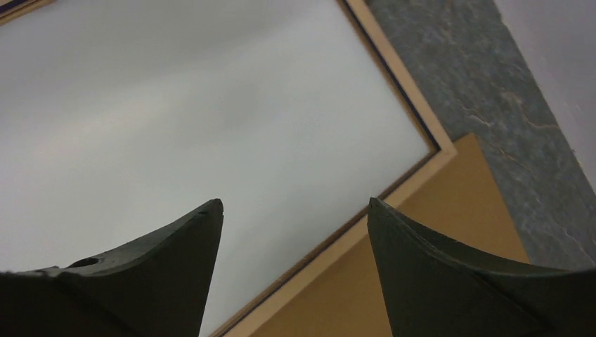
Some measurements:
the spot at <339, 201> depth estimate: 0.305 m
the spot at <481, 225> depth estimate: 0.368 m
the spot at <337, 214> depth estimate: 0.303 m
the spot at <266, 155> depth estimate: 0.291 m
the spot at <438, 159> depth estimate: 0.314 m
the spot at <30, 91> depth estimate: 0.245 m
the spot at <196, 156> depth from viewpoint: 0.276 m
